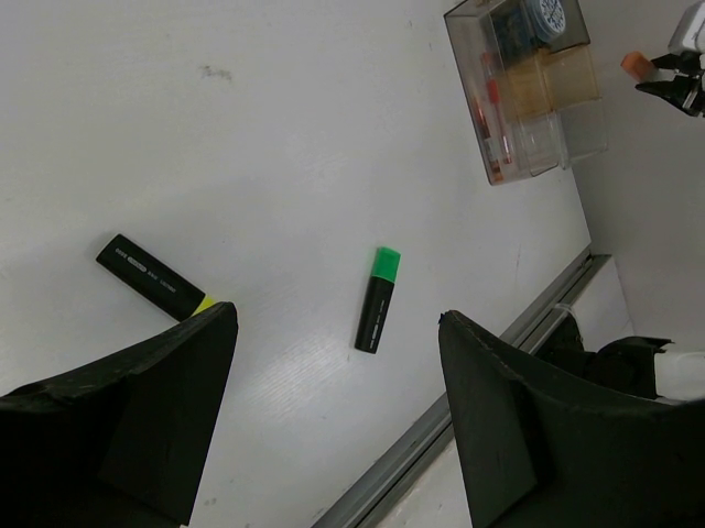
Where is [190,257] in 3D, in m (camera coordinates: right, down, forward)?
(-0.123, -0.008, 0.326)

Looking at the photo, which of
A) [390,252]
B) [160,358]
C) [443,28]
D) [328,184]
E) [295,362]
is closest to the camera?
[160,358]

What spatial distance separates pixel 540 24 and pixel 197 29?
0.428 m

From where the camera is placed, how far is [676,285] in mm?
728

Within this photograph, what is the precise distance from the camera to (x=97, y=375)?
0.084m

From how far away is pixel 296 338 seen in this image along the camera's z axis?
0.380m

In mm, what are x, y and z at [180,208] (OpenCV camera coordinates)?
(-130, -45, 324)

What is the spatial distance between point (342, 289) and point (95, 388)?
13.37 inches

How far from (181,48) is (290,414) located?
0.308 meters

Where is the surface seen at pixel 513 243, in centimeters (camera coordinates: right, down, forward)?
(22.4, -3.4, 60.0)

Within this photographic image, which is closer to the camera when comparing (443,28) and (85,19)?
(85,19)

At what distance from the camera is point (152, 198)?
0.312m

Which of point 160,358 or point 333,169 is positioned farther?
point 333,169

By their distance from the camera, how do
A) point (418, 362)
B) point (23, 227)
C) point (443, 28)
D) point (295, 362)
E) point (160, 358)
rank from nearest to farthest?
point (160, 358), point (23, 227), point (295, 362), point (418, 362), point (443, 28)

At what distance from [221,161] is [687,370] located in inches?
20.93

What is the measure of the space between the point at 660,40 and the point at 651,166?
183 millimetres

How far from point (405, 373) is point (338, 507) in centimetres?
14.4

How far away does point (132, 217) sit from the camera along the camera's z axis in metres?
0.303

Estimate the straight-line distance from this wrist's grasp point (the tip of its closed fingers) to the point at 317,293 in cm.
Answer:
24.7

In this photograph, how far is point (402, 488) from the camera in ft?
1.452

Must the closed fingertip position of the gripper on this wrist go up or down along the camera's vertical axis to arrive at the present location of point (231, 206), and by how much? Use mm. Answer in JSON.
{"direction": "up", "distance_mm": 66}

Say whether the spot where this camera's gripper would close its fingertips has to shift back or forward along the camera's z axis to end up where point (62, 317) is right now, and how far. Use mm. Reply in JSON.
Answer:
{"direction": "forward", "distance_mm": 125}

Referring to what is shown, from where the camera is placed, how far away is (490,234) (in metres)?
0.566

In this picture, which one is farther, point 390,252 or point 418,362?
point 418,362

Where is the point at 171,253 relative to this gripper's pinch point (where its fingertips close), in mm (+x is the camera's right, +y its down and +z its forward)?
(-128, -27, 169)

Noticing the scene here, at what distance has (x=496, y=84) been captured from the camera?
591 millimetres

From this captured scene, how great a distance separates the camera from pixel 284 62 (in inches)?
15.28
